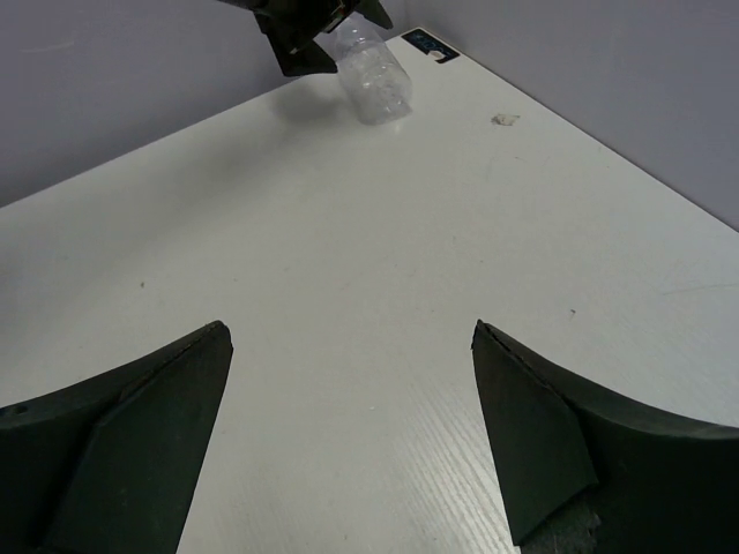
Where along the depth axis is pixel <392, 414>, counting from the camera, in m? 0.341
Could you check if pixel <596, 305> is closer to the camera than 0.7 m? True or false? true
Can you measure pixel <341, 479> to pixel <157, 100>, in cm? 56.6
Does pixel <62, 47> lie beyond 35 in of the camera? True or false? false
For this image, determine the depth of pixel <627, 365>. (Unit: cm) 33.5
